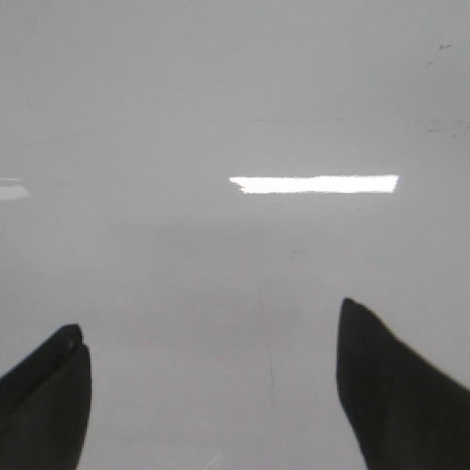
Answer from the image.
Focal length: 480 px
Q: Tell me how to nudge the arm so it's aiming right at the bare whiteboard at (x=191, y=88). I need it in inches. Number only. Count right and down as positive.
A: -0.7, -1.5
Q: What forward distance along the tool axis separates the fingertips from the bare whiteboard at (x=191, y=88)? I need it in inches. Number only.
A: 11.3
